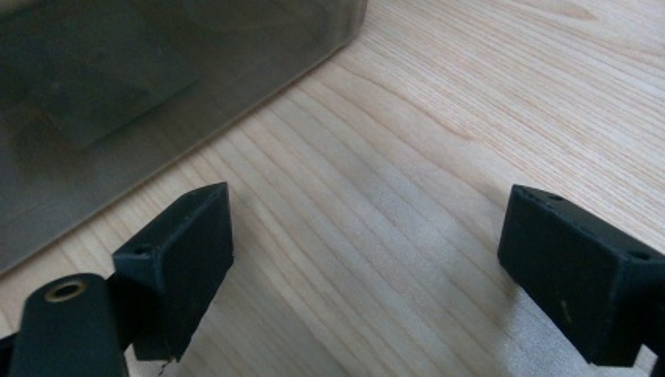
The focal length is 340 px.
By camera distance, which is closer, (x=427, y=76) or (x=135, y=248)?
(x=135, y=248)

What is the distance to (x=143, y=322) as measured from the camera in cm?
6.4

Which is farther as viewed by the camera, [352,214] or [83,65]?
[352,214]

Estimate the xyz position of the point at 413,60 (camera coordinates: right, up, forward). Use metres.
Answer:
(0.033, 0.052, 0.139)

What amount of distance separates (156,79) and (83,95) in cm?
1.6

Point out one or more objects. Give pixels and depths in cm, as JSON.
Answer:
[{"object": "translucent box wall", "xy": [156, 87], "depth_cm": 8.8}]

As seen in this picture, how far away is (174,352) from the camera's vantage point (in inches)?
2.58

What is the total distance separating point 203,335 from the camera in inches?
3.59

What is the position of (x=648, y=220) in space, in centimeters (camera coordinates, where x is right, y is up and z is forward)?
(9.9, -1.0, 10.6)

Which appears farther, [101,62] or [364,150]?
[364,150]

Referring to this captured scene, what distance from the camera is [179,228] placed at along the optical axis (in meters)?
0.07

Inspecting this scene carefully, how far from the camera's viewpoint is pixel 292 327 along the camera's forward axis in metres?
0.09

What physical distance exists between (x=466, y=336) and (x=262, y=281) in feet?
0.19

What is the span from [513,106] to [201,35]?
0.360ft

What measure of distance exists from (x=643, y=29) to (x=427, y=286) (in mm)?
153

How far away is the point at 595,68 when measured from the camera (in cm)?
13.6

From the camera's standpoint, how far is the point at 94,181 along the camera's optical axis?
3.76 inches

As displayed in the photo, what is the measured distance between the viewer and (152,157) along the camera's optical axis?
10.6 cm
